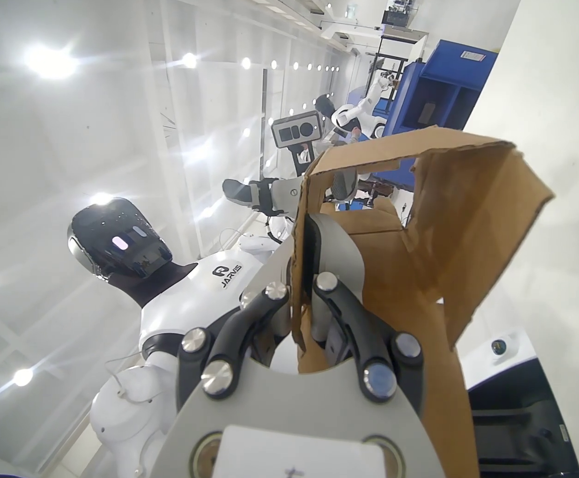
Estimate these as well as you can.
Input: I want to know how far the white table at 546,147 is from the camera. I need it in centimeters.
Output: About 30.5 centimeters from the camera.
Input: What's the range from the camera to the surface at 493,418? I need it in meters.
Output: Its depth is about 0.593 meters.
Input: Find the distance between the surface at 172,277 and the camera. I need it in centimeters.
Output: Depth: 52.8 centimeters.
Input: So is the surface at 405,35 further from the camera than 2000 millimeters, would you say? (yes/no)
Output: yes
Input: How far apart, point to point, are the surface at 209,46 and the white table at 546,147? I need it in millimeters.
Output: Best guess: 5265 millimeters.
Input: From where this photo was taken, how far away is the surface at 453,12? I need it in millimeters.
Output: It's 2896 millimeters away.
